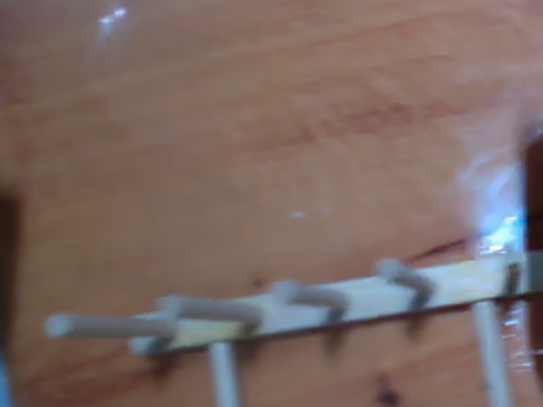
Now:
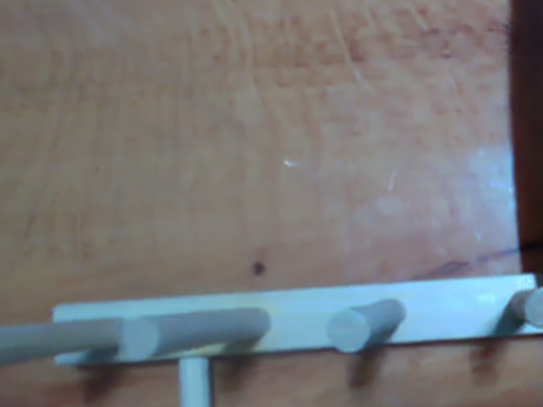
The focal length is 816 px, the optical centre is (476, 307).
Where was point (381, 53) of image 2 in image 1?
[323, 134]
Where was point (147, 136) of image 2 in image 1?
[178, 204]
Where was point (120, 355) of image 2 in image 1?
[174, 342]
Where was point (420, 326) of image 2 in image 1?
[361, 309]
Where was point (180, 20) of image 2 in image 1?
[192, 126]
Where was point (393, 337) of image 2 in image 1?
[344, 318]
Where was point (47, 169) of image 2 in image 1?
[117, 232]
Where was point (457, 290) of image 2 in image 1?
[382, 283]
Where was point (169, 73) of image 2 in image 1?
[188, 161]
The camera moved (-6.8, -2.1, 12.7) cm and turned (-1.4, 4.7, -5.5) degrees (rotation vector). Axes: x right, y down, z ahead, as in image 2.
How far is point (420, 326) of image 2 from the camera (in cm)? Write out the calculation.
Match in image 1: (361, 309)
Lens distortion: small
Corrected for the turn = (361, 309) rotated by (1.4, -4.7, 5.5) degrees = (293, 275)
Shift in x = 293 − 420 = -127 px
Pixels from centre = 293 − 476 = -183 px
Depth = (focal length × move right − pixels from centre × move ahead) ÷ shift = (816 × (-6.8) − (-183) × 12.7) ÷ (-127) = (-5548.8 − (-2324.1)) ÷ (-127) = -3224.7 ÷ (-127) = 25.4 cm
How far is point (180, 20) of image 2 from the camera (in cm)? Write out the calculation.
Match in image 1: (192, 126)
Lens distortion: small
Corrected for the turn = (192, 126) rotated by (1.4, -4.7, 5.5) degrees = (133, 68)
Shift in y = 68 − 20 = 48 px
Pixels from centre = 68 − 307 = -239 px
Depth = (focal length × move down − pixels from centre × move ahead) ÷ shift = (816 × (-2.1) − (-239) × 12.7) ÷ 48 = (-1713.6 − (-3035.3)) ÷ 48 = 1321.7 ÷ 48 = 27.5 cm
